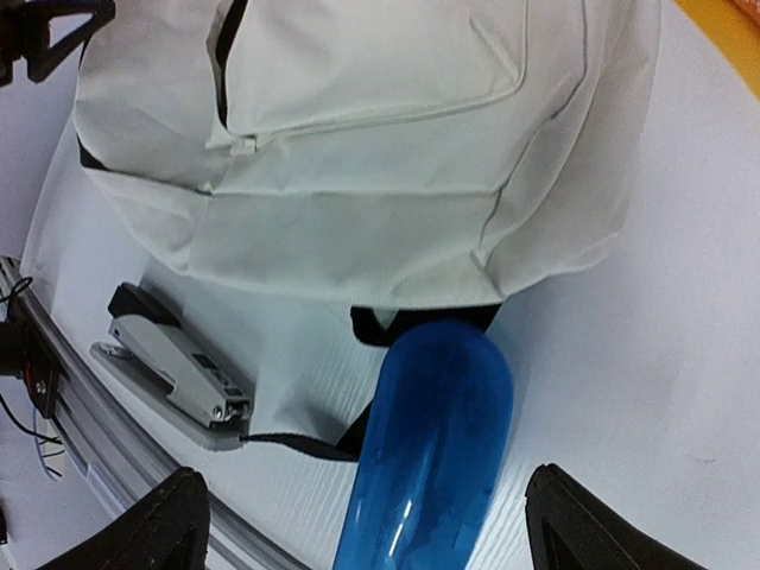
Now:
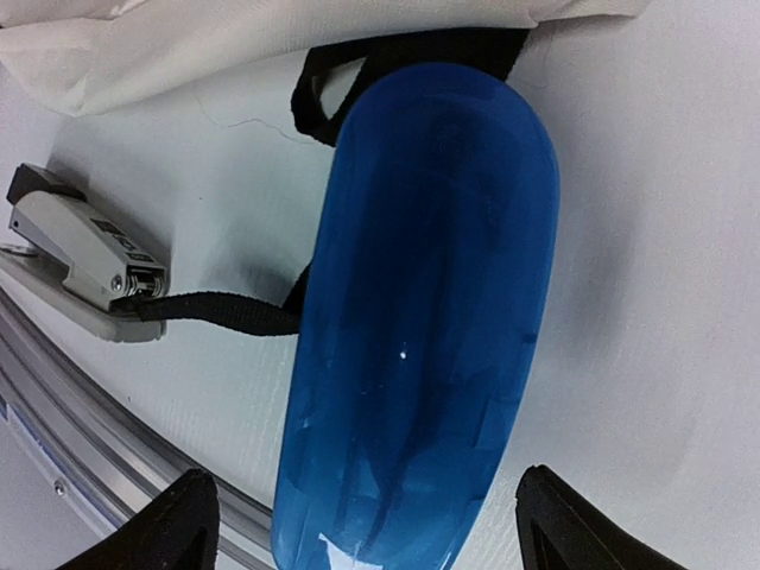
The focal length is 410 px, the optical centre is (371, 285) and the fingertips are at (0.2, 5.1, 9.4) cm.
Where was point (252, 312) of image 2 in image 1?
[318, 447]
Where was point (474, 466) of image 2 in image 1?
[452, 560]
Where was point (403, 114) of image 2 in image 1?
[421, 357]
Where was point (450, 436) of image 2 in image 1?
[437, 541]
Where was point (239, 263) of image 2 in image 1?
[306, 405]
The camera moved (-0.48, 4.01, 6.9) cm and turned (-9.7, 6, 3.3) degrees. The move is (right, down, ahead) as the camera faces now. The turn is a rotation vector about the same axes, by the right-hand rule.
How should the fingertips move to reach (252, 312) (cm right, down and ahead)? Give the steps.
Match in image 1: (318, 447)
Lens distortion: too large to triangulate
Depth by eye ≈ 12.7 cm
Right of the camera = (x - centre x) · depth / focal length = (252 - 371) · 12.7 / 410 = -3.7 cm
Down from the camera = (y - centre y) · depth / focal length = (312 - 285) · 12.7 / 410 = 0.8 cm
From the fingertips = (right, down, depth) - fingertips = (-3.7, 0.8, 12.7) - (0.2, 5.1, 9.4) = (-3.9, -4.3, 3.3) cm
Is that point where the fingertips would close? no
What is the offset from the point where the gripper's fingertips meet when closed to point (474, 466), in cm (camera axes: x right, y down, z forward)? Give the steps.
Match in image 1: (452, 560)
Lens distortion: too large to triangulate
Depth by eye ≈ 9.7 cm
Right of the camera ≈ 2.7 cm
Down from the camera ≈ 4.7 cm
From the fingertips = (right, down, depth) - fingertips = (2.7, 4.7, 9.7) - (0.2, 5.1, 9.4) = (2.5, -0.4, 0.3) cm
Is that point where the fingertips would close? maybe
